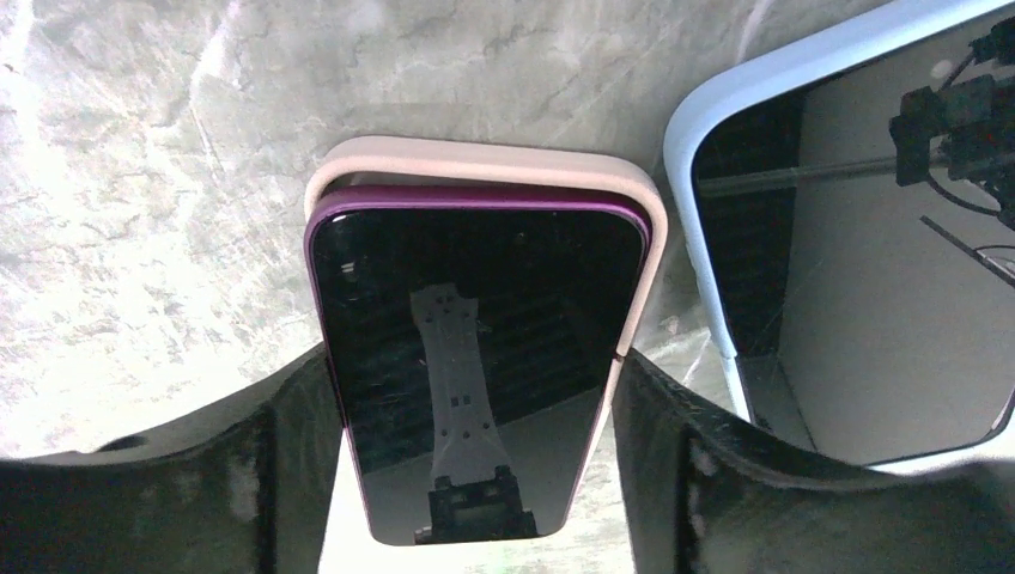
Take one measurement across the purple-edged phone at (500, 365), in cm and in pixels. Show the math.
Physical size ≈ 6.7 cm
Edge pixels: (332, 364), (608, 367)
Size in pixels = sqrt((608 - 332)^2 + (367 - 364)^2) = 276 px
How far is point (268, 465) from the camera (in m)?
0.090
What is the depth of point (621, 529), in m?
0.236
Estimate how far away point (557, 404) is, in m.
0.137
